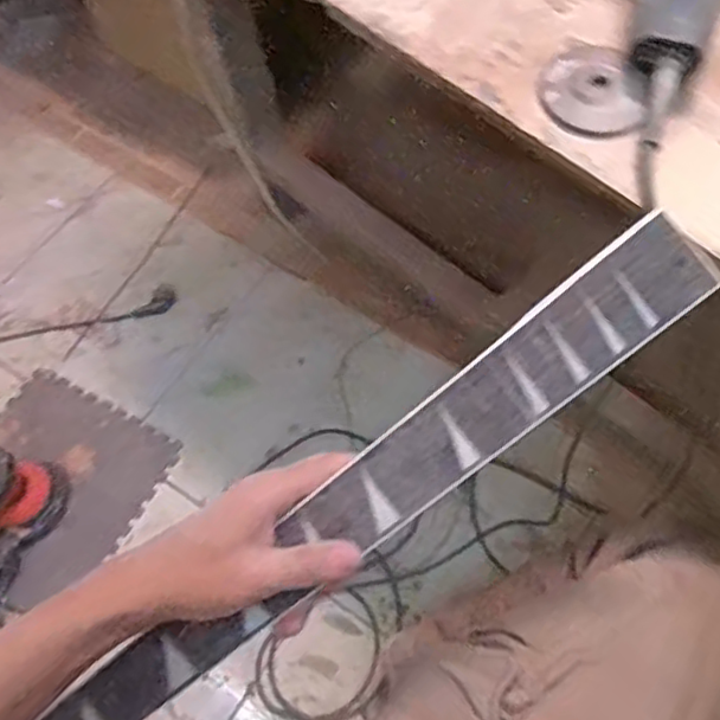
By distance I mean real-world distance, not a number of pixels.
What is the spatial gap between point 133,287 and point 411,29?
2.969 feet

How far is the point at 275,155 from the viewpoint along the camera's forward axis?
1.221 meters

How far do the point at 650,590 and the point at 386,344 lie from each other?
2.324 ft

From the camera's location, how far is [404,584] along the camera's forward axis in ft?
3.601

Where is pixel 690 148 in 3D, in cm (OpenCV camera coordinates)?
(24.1, -15.4, 49.0)

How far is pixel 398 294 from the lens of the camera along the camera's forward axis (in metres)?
1.219

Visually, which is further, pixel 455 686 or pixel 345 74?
pixel 345 74

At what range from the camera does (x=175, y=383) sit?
4.163ft

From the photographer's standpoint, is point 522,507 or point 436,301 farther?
point 436,301

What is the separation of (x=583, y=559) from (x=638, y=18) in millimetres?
485

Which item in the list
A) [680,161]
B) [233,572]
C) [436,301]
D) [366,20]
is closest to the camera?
[233,572]

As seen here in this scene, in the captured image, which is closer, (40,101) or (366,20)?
(366,20)

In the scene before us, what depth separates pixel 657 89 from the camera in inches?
19.13

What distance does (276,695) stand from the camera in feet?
3.509

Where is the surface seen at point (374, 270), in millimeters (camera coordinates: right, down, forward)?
(30, -155, 1232)

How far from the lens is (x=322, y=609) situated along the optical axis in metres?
1.096

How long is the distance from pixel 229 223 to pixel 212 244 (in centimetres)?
4.8

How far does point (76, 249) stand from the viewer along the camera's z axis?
1.388m

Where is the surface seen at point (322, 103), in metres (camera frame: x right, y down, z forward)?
(-0.057, -0.419, 1.168)

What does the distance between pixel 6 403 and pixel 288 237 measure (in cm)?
52.3

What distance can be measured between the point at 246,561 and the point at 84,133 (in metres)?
1.296

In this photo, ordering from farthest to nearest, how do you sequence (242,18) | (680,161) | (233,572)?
1. (242,18)
2. (680,161)
3. (233,572)

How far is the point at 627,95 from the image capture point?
0.515 meters
